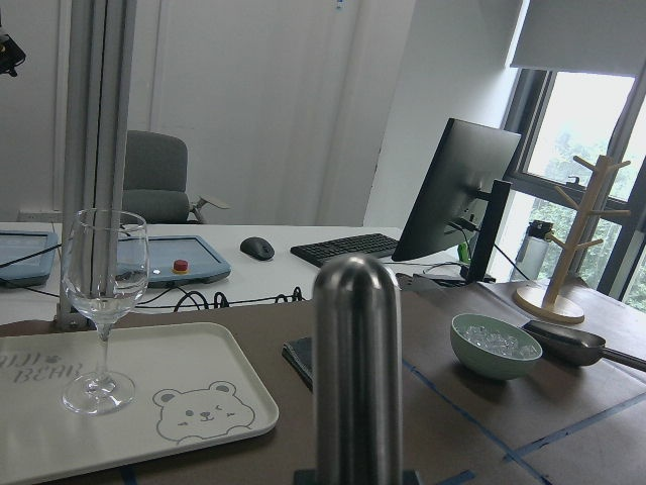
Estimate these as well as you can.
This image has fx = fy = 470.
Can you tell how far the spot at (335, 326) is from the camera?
Approx. 104 mm
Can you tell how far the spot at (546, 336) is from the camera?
Approx. 824 mm
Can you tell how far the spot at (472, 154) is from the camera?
Approx. 1085 mm
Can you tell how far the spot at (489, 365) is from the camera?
Approx. 667 mm
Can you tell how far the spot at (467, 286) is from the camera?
Approx. 1077 mm
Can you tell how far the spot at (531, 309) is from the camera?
Approx. 1016 mm
